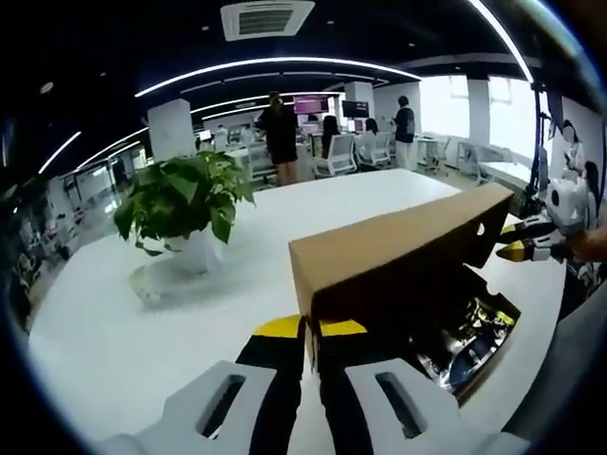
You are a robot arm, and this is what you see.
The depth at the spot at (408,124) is 289 cm.
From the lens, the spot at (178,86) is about 312 cm away.
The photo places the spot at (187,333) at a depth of 30 cm.
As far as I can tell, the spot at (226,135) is 478 cm from the camera.
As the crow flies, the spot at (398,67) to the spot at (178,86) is 573 cm.
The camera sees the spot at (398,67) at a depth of 385 cm.
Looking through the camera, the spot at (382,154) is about 331 cm away.
